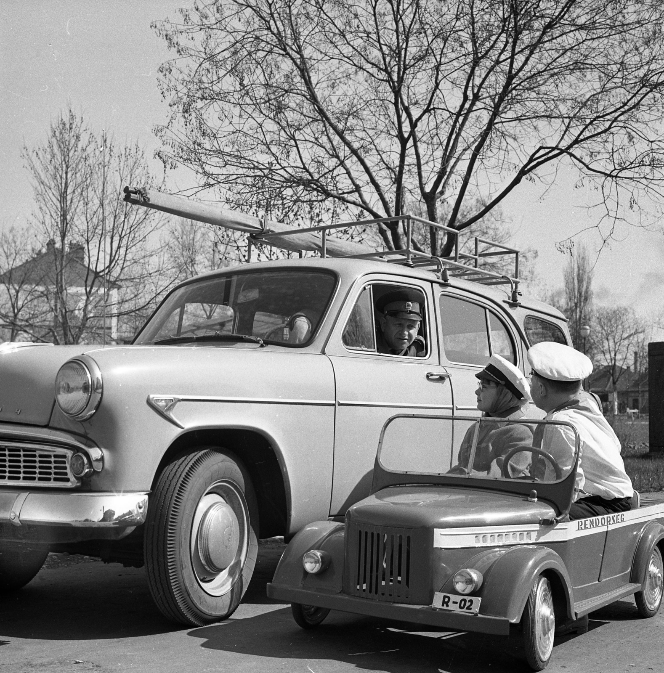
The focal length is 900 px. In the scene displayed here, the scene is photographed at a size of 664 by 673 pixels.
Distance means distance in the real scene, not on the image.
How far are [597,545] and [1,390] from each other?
297 cm

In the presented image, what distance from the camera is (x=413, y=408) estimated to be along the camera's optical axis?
5688 mm

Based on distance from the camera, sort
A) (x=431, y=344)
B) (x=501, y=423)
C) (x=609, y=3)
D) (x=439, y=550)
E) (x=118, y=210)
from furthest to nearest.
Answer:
1. (x=118, y=210)
2. (x=609, y=3)
3. (x=431, y=344)
4. (x=501, y=423)
5. (x=439, y=550)

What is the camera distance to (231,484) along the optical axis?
4590 mm

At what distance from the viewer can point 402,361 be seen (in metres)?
5.78

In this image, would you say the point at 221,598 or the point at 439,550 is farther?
the point at 221,598

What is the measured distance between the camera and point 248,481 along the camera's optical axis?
475 cm

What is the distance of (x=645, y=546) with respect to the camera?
4730 millimetres

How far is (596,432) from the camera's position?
466cm

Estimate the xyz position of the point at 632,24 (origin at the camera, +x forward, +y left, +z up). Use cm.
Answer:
(1191, -399, 415)

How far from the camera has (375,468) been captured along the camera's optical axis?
4.58 m

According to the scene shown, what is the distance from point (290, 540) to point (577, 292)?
176 feet

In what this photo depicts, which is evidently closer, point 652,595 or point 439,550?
point 439,550

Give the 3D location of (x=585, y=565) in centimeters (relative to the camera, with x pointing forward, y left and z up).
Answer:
(418, -118, -107)

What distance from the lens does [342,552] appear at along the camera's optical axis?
13.3ft

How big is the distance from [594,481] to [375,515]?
137 centimetres

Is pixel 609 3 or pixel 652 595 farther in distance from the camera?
pixel 609 3

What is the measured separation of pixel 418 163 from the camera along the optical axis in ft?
45.0

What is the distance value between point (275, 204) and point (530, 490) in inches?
384

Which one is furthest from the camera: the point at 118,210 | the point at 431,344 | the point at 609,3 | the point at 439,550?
the point at 118,210

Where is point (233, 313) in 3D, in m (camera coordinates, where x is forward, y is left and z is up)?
(5.71, 0.63, 0.15)

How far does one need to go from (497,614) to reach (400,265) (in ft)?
9.92

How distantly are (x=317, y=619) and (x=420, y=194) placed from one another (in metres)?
10.4
